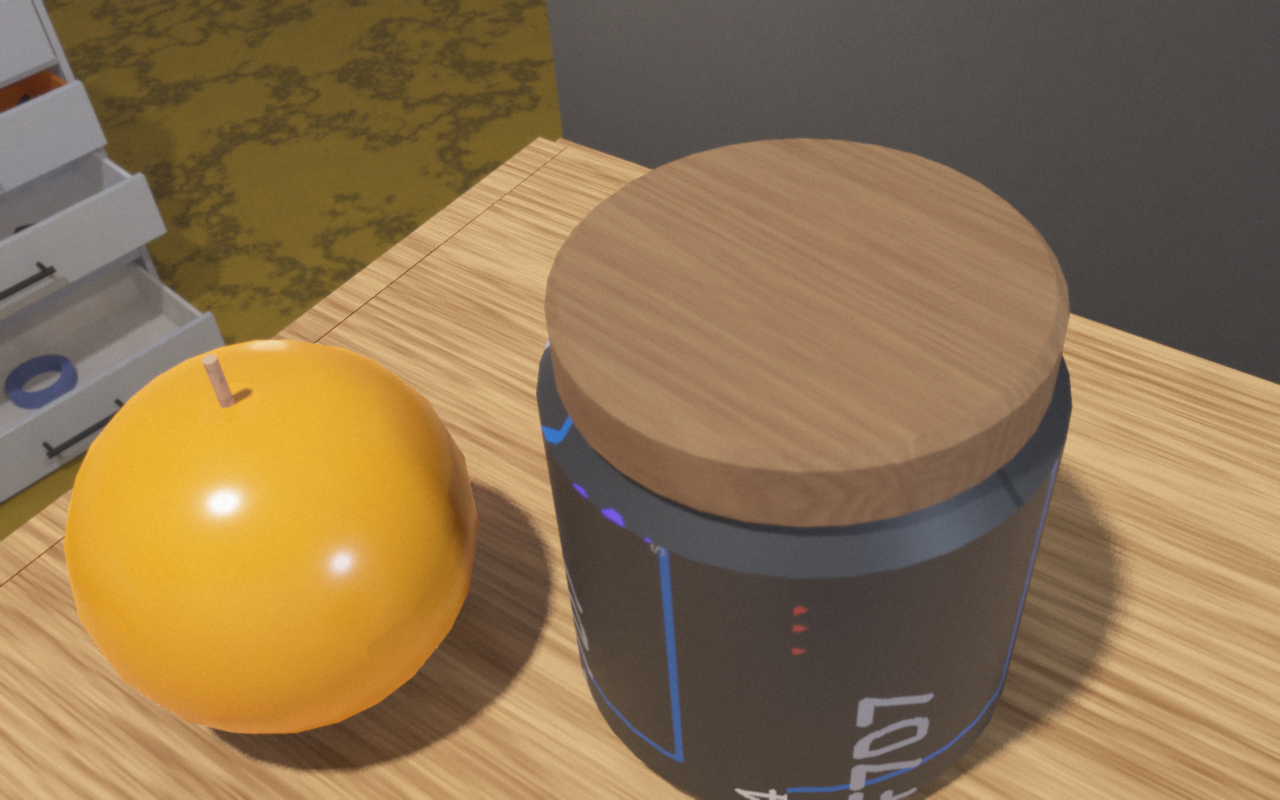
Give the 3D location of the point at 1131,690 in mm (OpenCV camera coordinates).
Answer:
(95, 56, 239)

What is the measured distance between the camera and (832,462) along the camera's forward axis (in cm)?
16.1

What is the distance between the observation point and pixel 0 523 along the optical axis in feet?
6.194

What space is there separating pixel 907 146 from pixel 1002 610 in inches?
36.23

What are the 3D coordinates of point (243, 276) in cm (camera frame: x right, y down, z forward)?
(-74.0, -23.1, 230.3)

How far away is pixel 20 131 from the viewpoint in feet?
5.991

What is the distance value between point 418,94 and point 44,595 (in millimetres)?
2604

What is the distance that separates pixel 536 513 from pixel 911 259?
0.405 ft

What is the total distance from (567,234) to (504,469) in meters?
0.093

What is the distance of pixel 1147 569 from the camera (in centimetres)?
26.0

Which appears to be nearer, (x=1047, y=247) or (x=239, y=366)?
(x=1047, y=247)

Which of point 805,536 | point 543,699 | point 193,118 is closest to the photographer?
point 805,536

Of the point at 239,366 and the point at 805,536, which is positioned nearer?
the point at 805,536

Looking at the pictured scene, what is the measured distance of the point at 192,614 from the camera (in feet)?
0.659

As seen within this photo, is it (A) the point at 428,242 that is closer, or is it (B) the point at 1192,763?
(B) the point at 1192,763

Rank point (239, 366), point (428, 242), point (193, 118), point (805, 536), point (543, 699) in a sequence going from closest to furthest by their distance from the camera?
point (805, 536) < point (239, 366) < point (543, 699) < point (428, 242) < point (193, 118)

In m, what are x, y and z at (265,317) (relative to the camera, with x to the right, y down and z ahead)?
(-0.671, -0.148, 2.211)

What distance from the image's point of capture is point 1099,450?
0.935 feet

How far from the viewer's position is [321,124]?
2682 mm

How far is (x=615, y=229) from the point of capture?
0.199 metres

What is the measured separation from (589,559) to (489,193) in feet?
0.667

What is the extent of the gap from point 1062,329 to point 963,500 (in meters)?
0.029

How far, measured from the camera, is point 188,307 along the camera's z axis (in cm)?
208.1
